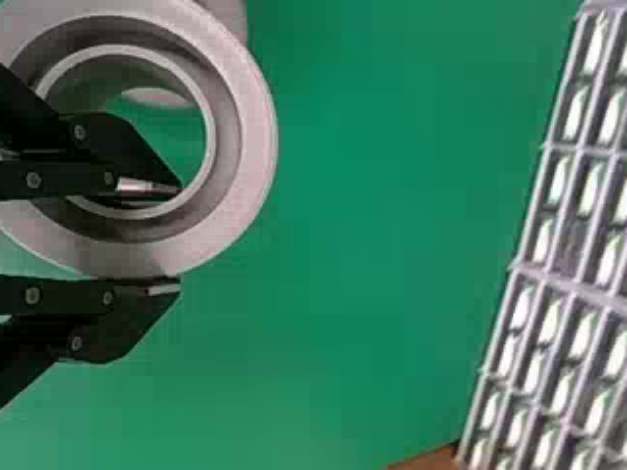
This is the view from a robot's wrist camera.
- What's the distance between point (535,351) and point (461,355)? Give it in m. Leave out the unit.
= 0.096
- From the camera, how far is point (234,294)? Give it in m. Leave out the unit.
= 0.384
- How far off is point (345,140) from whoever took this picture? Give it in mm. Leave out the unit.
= 395
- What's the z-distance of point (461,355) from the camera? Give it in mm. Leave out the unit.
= 567
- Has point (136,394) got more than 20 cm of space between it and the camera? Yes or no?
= yes
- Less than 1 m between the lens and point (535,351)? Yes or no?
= yes
